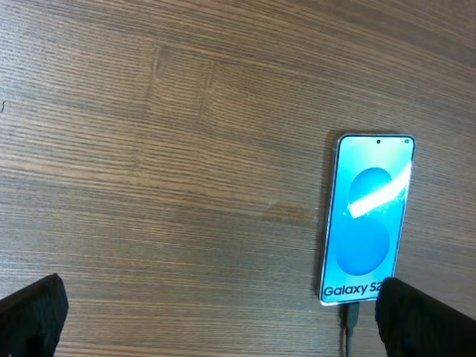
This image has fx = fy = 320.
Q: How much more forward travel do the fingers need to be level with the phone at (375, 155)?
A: Approximately 6.4 inches
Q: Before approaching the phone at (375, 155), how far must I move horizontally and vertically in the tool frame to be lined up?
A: Right 4.6 inches, down 0.8 inches
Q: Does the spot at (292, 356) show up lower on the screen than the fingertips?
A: Yes
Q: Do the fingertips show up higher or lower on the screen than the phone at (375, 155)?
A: Lower
